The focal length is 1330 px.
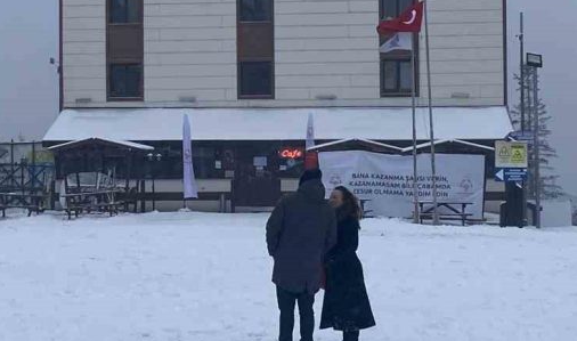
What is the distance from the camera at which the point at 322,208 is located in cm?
1182

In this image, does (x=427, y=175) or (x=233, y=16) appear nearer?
(x=427, y=175)

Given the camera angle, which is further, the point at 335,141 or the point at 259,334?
the point at 335,141

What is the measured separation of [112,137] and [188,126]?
361 cm

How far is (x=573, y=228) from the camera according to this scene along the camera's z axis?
1488 inches

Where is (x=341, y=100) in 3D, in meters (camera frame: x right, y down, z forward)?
(1.77, -2.33, 44.58)

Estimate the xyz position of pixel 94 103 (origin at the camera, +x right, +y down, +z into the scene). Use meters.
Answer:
(-6.59, -2.27, 44.68)

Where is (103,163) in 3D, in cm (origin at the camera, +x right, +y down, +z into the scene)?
(-566, -20, 4039)

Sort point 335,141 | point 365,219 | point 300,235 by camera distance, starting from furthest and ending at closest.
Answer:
point 335,141 > point 365,219 > point 300,235

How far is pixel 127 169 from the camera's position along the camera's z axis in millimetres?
39605

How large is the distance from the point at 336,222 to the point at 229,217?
2511 cm

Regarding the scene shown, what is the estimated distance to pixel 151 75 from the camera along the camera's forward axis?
146 ft

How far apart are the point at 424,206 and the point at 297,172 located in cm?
855

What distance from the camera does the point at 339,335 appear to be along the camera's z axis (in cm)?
1327

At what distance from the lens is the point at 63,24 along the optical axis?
4457 cm

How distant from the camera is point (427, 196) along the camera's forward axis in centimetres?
3550

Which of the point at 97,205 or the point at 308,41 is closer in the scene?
the point at 97,205

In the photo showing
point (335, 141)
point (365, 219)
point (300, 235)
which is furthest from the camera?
point (335, 141)

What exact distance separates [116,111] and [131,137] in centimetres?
231

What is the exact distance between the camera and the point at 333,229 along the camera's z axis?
11792 millimetres

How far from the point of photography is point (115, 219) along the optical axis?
34.3 metres

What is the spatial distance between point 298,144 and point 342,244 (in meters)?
31.0

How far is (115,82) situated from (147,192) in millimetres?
4063
